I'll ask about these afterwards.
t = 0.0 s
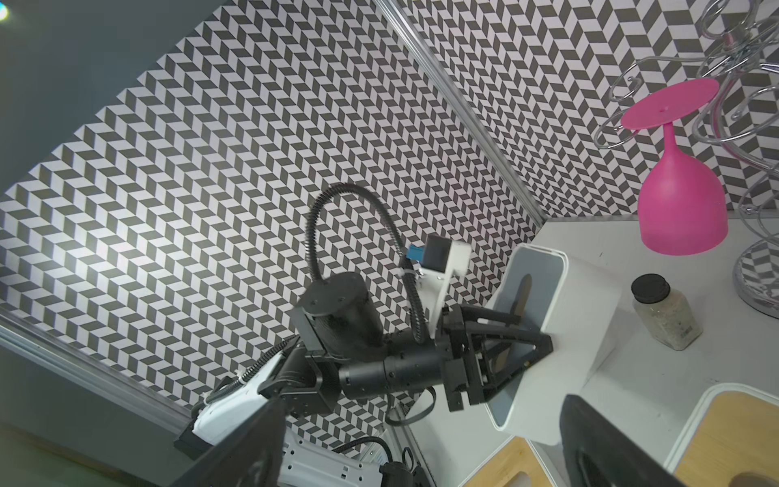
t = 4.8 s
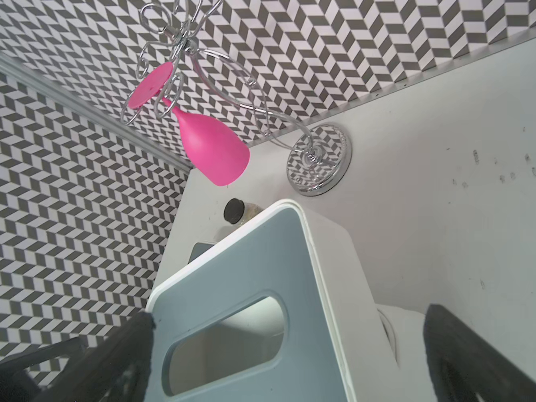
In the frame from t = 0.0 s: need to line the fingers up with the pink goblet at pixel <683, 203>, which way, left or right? The pink goblet at pixel <683, 203>? right.
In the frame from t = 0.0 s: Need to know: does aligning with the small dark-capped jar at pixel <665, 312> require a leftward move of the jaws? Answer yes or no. No
